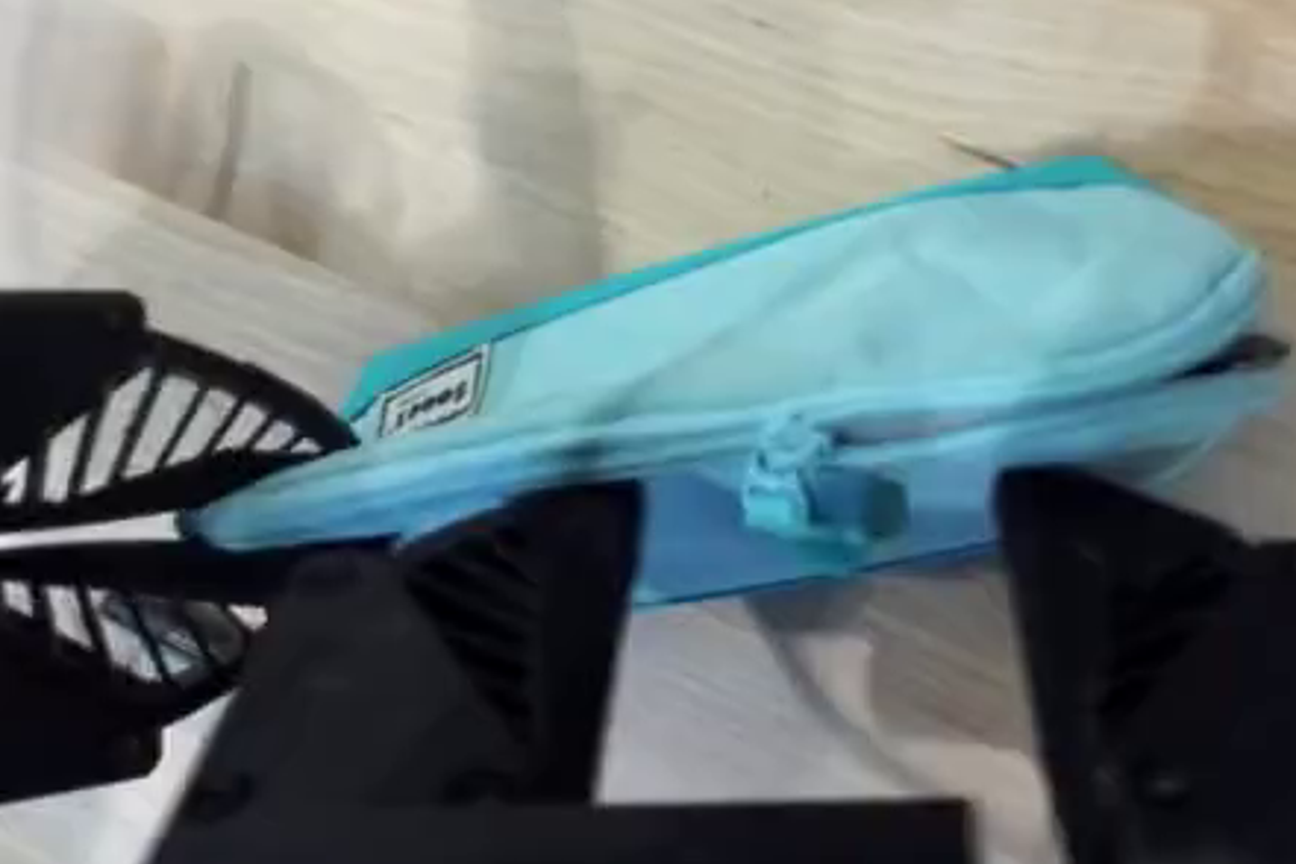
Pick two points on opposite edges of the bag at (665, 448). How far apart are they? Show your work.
True span: about 18.9 cm
Opposite edges: (327, 540), (1263, 286)
Span in the image = sqrt((1263 - 327)^2 + (540 - 286)^2) = 970 px
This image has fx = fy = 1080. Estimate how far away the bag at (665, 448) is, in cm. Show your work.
Depth = focal length * true span / span in the image = 1080 * 18.9 / 970 = 21.0 cm
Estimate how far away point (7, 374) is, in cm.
18.5
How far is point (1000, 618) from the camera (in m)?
0.269
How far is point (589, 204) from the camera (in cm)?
28.4
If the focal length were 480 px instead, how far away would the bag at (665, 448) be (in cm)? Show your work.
Depth = focal length * true span / span in the image = 480 * 18.9 / 970 = 9.4 cm
